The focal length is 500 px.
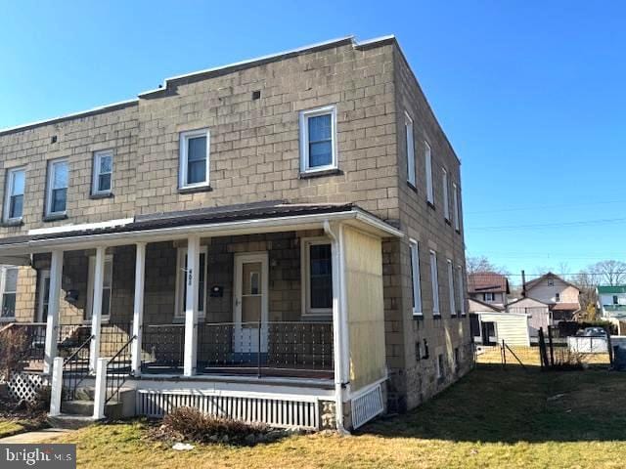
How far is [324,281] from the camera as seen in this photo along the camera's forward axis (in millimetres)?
10531

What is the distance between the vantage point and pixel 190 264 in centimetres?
923

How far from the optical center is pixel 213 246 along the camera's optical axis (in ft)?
38.1

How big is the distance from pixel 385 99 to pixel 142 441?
7713mm

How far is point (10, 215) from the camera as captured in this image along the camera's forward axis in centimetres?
1491

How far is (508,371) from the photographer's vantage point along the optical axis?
17.6 m

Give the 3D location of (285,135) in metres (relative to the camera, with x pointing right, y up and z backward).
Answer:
(-0.63, 2.24, -11.23)

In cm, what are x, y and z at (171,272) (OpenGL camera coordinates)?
(-341, -91, -1197)

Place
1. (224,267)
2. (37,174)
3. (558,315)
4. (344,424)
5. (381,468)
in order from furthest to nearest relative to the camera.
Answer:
(558,315) > (37,174) > (224,267) > (344,424) > (381,468)

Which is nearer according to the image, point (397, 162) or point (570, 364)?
point (397, 162)

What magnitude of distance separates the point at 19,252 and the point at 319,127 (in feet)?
23.6

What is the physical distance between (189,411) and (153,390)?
143 centimetres

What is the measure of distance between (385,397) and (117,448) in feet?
15.2

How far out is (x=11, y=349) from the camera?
10016mm

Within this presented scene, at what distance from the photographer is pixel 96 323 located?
9.77 meters

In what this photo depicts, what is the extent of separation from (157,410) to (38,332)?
548 centimetres

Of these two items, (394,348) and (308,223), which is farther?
(394,348)

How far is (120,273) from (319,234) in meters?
5.53

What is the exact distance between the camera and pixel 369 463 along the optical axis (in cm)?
616

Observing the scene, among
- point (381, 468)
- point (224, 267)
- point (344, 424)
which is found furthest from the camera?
point (224, 267)

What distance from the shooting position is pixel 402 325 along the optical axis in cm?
946

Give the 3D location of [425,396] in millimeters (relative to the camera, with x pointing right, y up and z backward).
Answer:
(2448, -3508, -10758)
